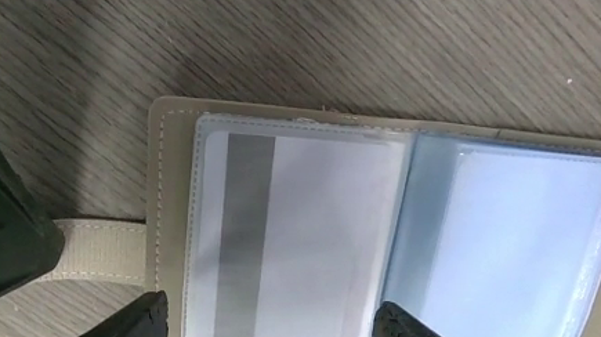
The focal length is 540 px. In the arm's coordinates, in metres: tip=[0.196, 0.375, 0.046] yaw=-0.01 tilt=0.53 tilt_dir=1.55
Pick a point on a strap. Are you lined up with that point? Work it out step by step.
Strap: at (104, 250)
Going straight down, the gripper lands at: (267, 283)
Gap right in the picture ≈ -0.053 m
Gap up in the picture ≈ 0.007 m
Picture right, in the arm's axes = (cos(yaw), sin(yaw)) = (cos(-0.01), sin(-0.01)) = (1.000, -0.010)
Picture up, in the arm's axes = (-sin(yaw), cos(yaw)) = (0.010, 1.000)
Move = gap right · picture right + gap up · picture up = -0.053 · (1.000, -0.010) + 0.007 · (0.010, 1.000) = (-0.053, 0.008) m
New position = tip + move = (0.196, 0.375) + (-0.053, 0.008) = (0.143, 0.383) m
Distance to move = √((-0.053)² + 0.008²) = 0.054 m
Lined up (within 0.02 m)? 0.054 ≥ 0.02, so no
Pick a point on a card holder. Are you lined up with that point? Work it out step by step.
Card holder: at (294, 218)
Going straight down, the gripper lands at: (267, 283)
Gap right in the picture ≈ 0.008 m
Gap up in the picture ≈ 0.021 m
Picture right, in the arm's axes = (cos(yaw), sin(yaw)) = (cos(-0.01), sin(-0.01)) = (1.000, -0.010)
Picture up, in the arm's axes = (-sin(yaw), cos(yaw)) = (0.010, 1.000)
Move = gap right · picture right + gap up · picture up = 0.008 · (1.000, -0.010) + 0.021 · (0.010, 1.000) = (0.008, 0.021) m
New position = tip + move = (0.196, 0.375) + (0.008, 0.021) = (0.204, 0.396) m
Distance to move = √(0.008² + 0.021²) = 0.022 m
Lined up (within 0.02 m)? 0.022 ≥ 0.02, so no
